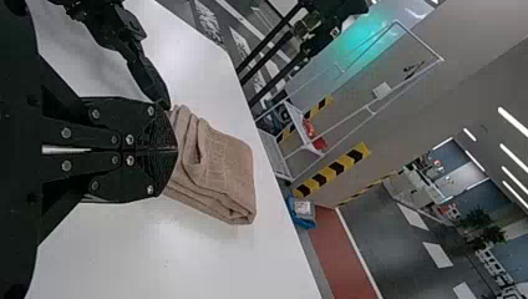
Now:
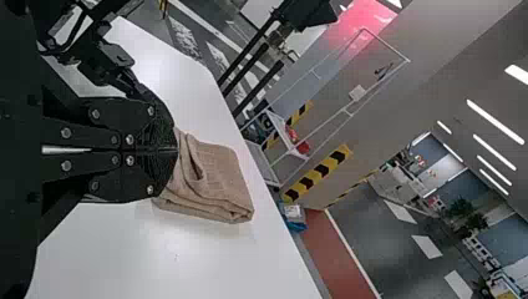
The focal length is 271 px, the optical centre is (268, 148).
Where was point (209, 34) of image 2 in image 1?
[233, 19]
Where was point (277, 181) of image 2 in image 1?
[289, 175]
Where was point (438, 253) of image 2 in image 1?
[449, 263]
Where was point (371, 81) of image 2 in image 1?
[399, 79]
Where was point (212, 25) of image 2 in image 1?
[237, 10]
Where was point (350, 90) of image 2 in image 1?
[375, 87]
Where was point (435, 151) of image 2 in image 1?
[455, 157]
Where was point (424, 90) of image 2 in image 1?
[455, 93]
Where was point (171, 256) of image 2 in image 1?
[161, 261]
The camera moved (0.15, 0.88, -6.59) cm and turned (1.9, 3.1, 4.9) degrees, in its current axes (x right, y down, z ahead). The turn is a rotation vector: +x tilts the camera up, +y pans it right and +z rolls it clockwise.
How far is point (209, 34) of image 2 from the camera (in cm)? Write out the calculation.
Same point in image 1: (233, 19)
Lens distortion: small
Corrected for the turn = (233, 19) rotated by (-1.9, -3.1, -4.9) degrees = (208, 33)
Disparity in x = 208 − 209 = -1 px, too small to triangulate
Estimated depth ≈ 508.8 cm
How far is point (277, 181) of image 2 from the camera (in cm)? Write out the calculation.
Same point in image 1: (289, 175)
Lens distortion: small
Corrected for the turn = (289, 175) rotated by (-1.9, -3.1, -4.9) degrees = (277, 183)
Disparity in y = 183 − 181 = 2 px, too small to triangulate
Estimated depth ≈ 263.1 cm
